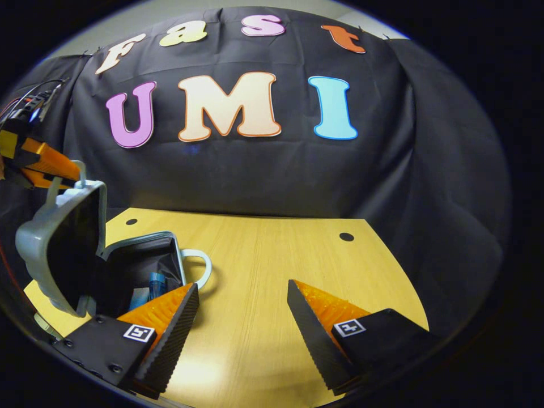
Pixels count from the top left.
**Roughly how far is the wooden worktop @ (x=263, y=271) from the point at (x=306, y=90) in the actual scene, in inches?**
27.8 inches

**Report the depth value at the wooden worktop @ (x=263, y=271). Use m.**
0.437 metres

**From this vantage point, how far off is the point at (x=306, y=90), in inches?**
21.6 inches

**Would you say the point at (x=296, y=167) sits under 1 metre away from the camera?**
yes

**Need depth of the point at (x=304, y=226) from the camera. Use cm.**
65.6 centimetres

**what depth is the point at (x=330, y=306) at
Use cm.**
9.9 centimetres

